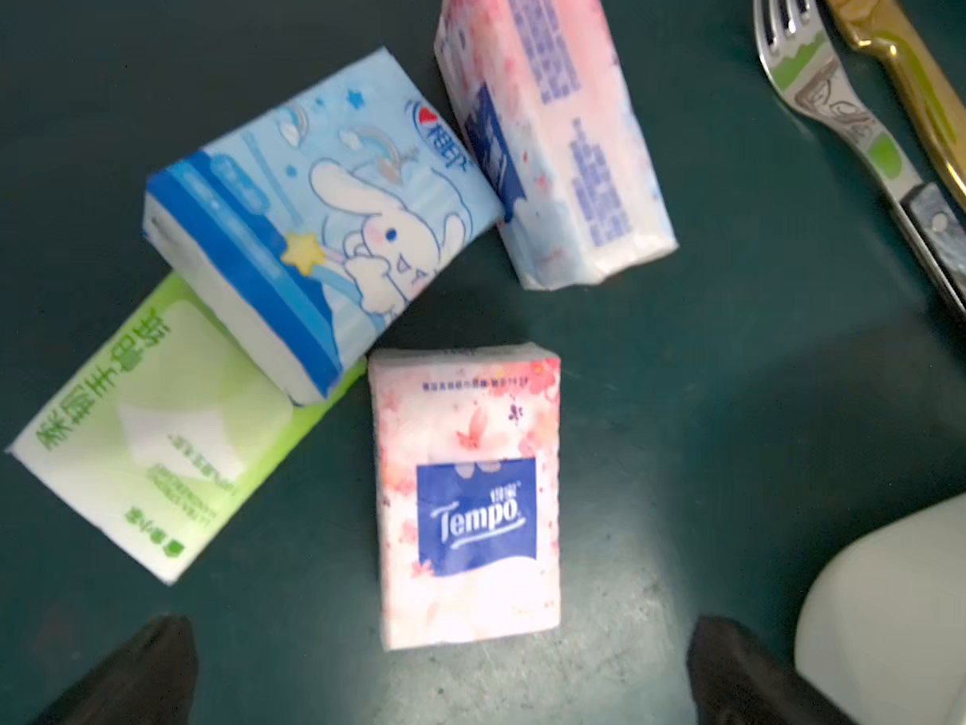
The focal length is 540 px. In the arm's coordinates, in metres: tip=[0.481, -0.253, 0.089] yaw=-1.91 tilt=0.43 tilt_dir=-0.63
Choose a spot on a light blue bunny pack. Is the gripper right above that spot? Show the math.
Light blue bunny pack: pixel (325, 229)
Spot straight below the gripper: (428, 566)
Error right in the image ≈ -0.023 m
Error up in the image ≈ 0.074 m
Image right, in the arm's axes = (cos(yaw), sin(yaw)) = (cos(-1.91), sin(-1.91)) = (-0.333, -0.943)
Image up, in the arm's axes = (-sin(yaw), cos(yaw)) = (0.943, -0.333)
Move = error right * image right + error up * image up = -0.023 * (-0.333, -0.943) + 0.074 * (0.943, -0.333) = (0.077, -0.003) m
Goal = tip + move = (0.481, -0.253) + (0.077, -0.003) = (0.558, -0.256) m
Distance to move = sqrt(0.077^2 + (-0.003)^2) = 0.077 m
Lined up (within 0.02 m)? 0.077 >= 0.02, so no
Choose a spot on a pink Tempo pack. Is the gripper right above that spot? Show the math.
Pink Tempo pack: pixel (464, 497)
Spot straight below the gripper: (428, 566)
Error right in the image ≈ 0.009 m
Error up in the image ≈ 0.016 m
Image right, in the arm's axes = (cos(yaw), sin(yaw)) = (cos(-1.91), sin(-1.91)) = (-0.333, -0.943)
Image up, in the arm's axes = (-sin(yaw), cos(yaw)) = (0.943, -0.333)
Move = error right * image right + error up * image up = 0.009 * (-0.333, -0.943) + 0.016 * (0.943, -0.333) = (0.012, -0.014) m
Goal = tip + move = (0.481, -0.253) + (0.012, -0.014) = (0.493, -0.267) m
Distance to move = sqrt(0.012^2 + (-0.014)^2) = 0.018 m
Lined up (within 0.02 m)? 0.018 < 0.02, so yes
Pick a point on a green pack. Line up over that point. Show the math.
Green pack: pixel (158, 429)
Spot straight below the gripper: (428, 566)
Error right in the image ≈ -0.065 m
Error up in the image ≈ 0.031 m
Image right, in the arm's axes = (cos(yaw), sin(yaw)) = (cos(-1.91), sin(-1.91)) = (-0.333, -0.943)
Image up, in the arm's axes = (-sin(yaw), cos(yaw)) = (0.943, -0.333)
Move = error right * image right + error up * image up = -0.065 * (-0.333, -0.943) + 0.031 * (0.943, -0.333) = (0.051, 0.051) m
Goal = tip + move = (0.481, -0.253) + (0.051, 0.051) = (0.532, -0.202) m
Distance to move = sqrt(0.051^2 + 0.051^2) = 0.072 m
Lined up already (within 0.02 m)? 0.072 >= 0.02, so no
